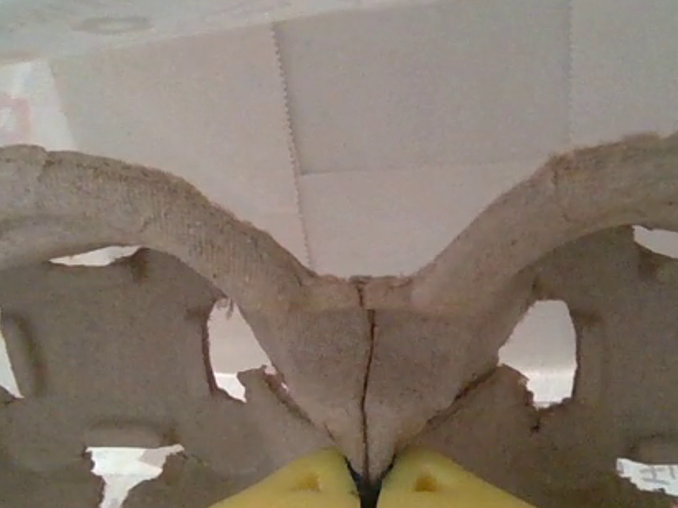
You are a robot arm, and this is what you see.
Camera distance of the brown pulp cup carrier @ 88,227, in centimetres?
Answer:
8.2 cm.
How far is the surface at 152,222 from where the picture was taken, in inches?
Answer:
3.1 in.
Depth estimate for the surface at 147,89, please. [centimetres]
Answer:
18.2 cm.
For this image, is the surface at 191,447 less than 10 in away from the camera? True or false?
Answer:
True.
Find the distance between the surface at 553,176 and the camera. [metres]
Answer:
0.073 m.
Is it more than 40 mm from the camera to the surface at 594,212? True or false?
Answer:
True.
